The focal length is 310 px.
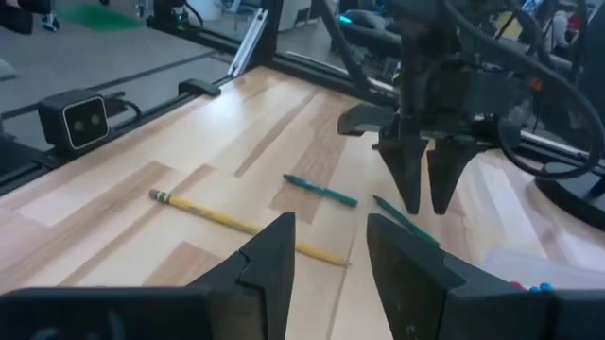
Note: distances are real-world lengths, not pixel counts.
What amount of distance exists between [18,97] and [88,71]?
56.7cm

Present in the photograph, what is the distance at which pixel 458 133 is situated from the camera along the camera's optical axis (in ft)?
0.994

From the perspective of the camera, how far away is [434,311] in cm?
6.3

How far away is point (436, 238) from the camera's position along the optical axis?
33.0cm

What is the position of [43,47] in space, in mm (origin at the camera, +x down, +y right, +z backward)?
(-982, -2031, -2393)

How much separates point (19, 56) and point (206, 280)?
304.4cm

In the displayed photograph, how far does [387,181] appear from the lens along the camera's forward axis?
15.69 inches

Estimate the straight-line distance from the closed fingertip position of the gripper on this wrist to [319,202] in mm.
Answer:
224

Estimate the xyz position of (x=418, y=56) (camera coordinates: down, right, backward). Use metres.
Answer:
(-0.111, 0.109, -0.292)

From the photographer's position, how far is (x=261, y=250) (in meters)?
0.076

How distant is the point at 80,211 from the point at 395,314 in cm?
26.4

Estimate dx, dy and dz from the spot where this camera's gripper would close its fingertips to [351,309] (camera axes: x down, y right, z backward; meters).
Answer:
(0.086, 0.026, -0.126)

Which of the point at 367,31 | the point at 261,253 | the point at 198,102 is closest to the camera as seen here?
the point at 261,253

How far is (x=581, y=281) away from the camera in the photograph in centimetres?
27.8

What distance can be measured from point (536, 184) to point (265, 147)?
0.446 meters

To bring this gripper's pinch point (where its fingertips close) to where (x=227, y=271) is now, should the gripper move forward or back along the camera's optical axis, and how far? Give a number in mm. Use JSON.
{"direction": "back", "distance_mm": 44}

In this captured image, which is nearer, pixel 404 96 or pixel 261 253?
pixel 261 253

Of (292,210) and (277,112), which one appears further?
(277,112)

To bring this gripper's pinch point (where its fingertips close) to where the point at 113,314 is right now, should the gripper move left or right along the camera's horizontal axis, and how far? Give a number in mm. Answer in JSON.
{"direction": "left", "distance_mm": 33}

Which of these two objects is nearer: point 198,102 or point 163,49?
point 198,102

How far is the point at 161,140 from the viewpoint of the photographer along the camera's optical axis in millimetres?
354

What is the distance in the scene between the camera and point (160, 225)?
0.257 m

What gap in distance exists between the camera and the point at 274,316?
0.228 feet

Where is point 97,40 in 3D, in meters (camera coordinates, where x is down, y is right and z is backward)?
(-1.210, -1.870, -2.780)

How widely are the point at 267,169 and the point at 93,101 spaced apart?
0.185m

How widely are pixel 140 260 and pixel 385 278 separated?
7.91 inches

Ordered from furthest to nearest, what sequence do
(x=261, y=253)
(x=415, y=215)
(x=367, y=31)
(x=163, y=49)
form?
(x=163, y=49)
(x=367, y=31)
(x=415, y=215)
(x=261, y=253)
